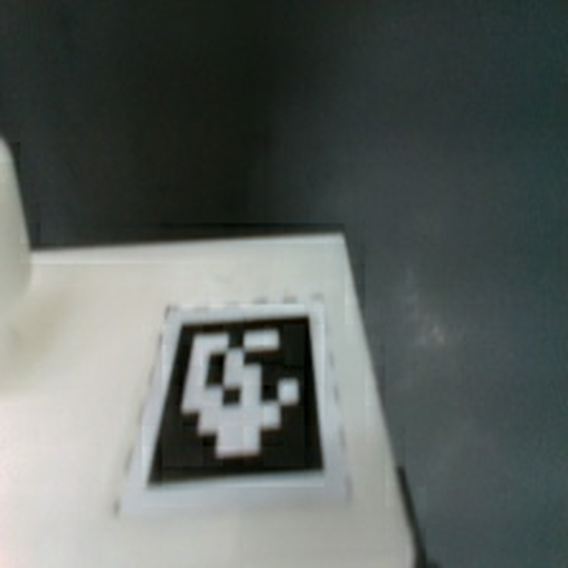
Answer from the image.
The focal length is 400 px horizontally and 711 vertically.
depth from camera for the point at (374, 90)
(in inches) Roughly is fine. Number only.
5

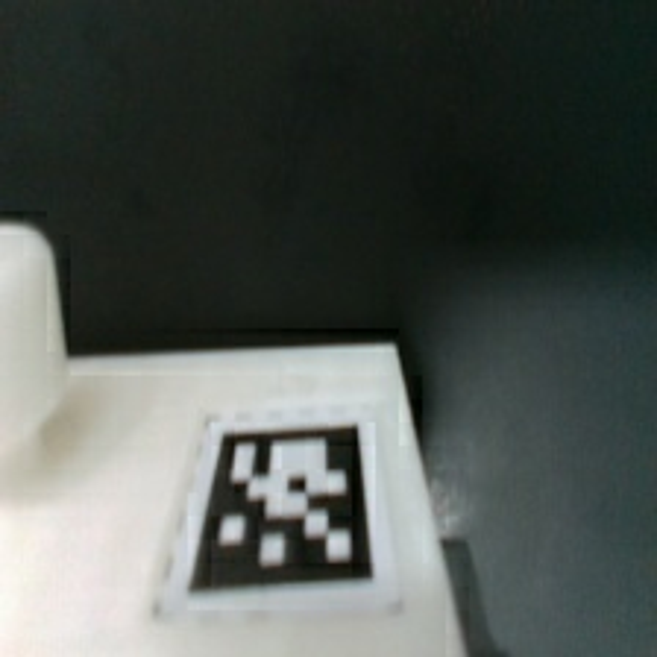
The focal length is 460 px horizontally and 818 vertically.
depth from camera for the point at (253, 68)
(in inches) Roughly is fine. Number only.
3

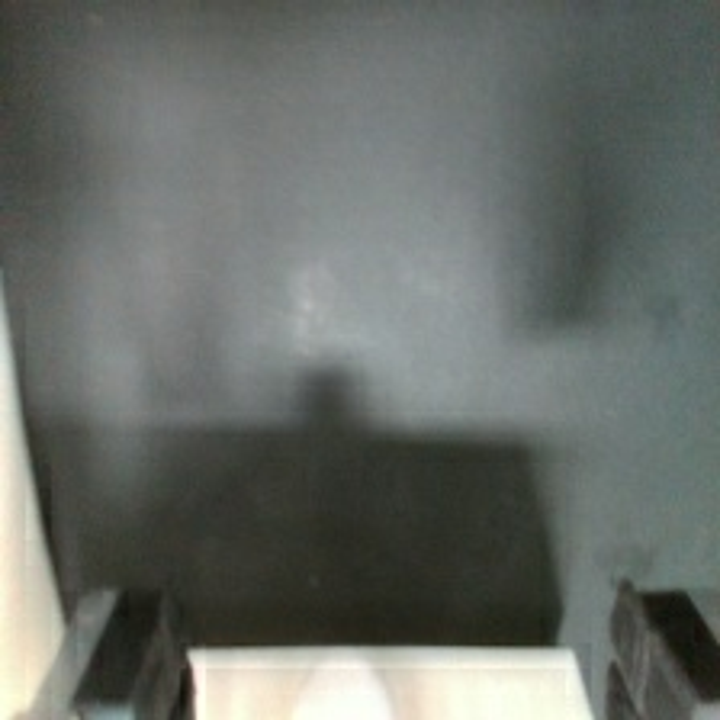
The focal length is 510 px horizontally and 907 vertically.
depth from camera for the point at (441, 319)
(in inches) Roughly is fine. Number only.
4

